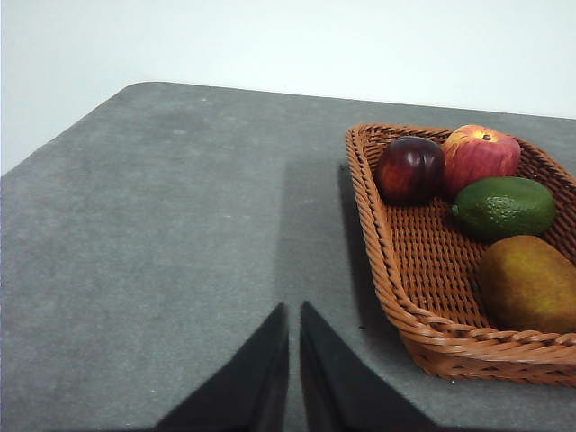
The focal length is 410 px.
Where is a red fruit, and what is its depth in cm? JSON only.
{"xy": [410, 166], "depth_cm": 36.3}
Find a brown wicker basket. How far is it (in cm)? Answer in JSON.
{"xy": [423, 261], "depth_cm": 32.4}
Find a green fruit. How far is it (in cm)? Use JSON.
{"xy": [495, 209], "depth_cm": 32.7}
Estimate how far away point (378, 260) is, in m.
0.240
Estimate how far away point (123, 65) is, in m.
0.681
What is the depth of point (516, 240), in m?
0.274
